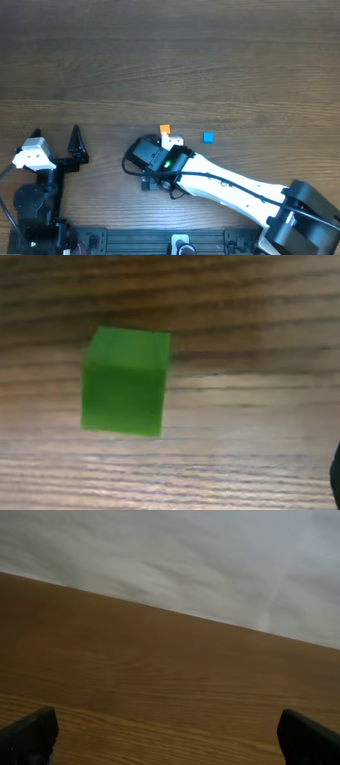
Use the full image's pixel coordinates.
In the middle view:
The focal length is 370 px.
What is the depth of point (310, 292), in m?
0.124
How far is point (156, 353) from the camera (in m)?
0.118
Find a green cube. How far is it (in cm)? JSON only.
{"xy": [125, 380], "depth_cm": 11.0}
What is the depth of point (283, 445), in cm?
14.9
